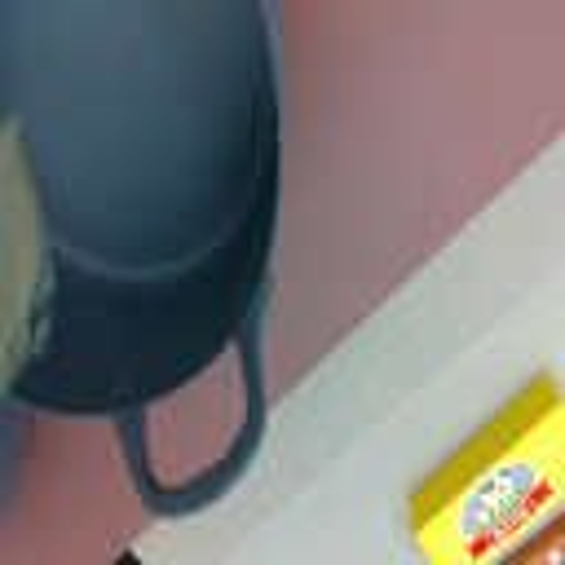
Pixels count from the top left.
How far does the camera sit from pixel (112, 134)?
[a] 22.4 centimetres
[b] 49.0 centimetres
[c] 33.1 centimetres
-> a
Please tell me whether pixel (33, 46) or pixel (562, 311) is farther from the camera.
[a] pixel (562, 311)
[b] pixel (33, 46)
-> a
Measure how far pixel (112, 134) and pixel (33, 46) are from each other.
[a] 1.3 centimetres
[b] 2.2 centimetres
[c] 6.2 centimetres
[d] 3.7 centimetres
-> d
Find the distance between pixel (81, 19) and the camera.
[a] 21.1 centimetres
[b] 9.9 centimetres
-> a
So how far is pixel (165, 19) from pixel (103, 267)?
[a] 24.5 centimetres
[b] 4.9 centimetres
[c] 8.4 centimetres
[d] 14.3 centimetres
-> c
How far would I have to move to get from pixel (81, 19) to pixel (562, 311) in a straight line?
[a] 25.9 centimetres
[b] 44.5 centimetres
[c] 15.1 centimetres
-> a
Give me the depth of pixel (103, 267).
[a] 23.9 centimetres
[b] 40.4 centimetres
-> a
